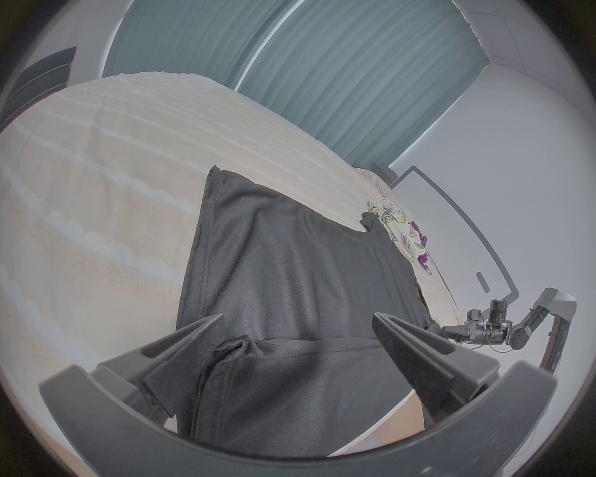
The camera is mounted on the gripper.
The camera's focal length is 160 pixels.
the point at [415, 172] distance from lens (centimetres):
140.6
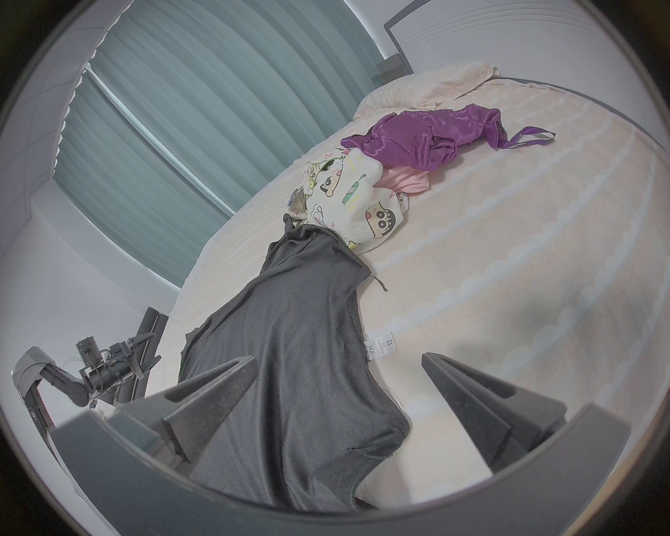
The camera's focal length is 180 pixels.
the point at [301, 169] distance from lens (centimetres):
80.0
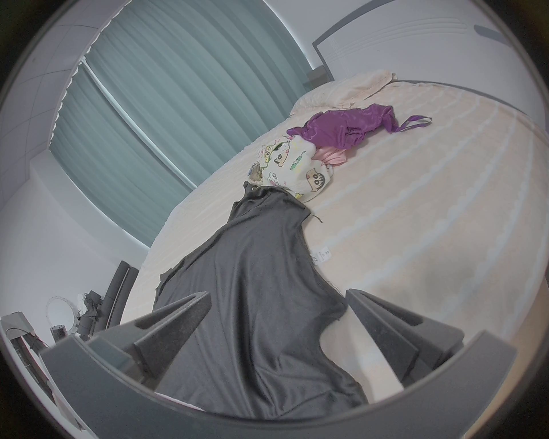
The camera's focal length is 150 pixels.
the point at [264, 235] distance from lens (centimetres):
30.1
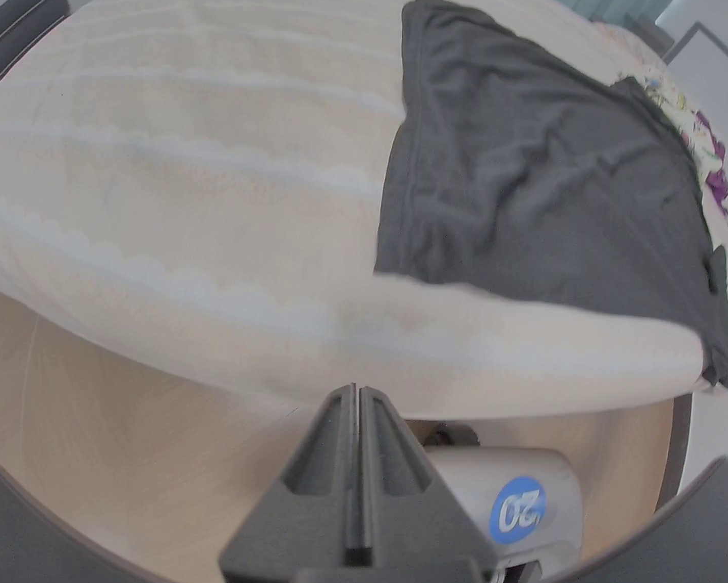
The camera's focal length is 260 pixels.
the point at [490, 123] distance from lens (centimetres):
16.7
